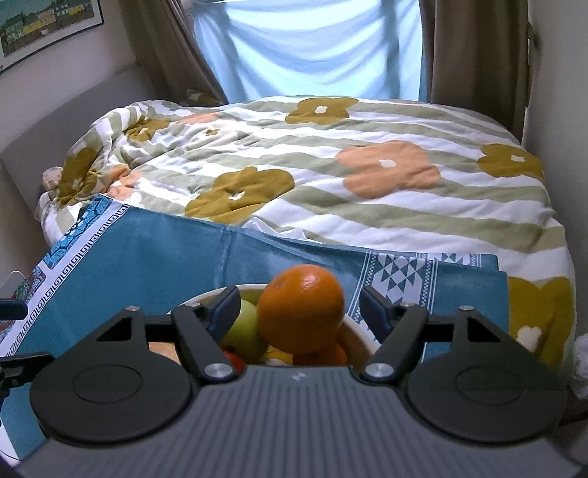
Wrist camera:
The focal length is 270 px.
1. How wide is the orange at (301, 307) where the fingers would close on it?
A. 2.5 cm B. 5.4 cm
B
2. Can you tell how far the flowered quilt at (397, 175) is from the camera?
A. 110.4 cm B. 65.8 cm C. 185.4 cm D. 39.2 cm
B
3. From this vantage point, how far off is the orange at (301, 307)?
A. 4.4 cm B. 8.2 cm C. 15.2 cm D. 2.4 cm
C
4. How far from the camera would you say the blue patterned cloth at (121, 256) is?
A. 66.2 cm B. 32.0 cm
B
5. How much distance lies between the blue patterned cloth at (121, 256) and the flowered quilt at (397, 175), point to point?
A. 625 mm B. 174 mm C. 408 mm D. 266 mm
A
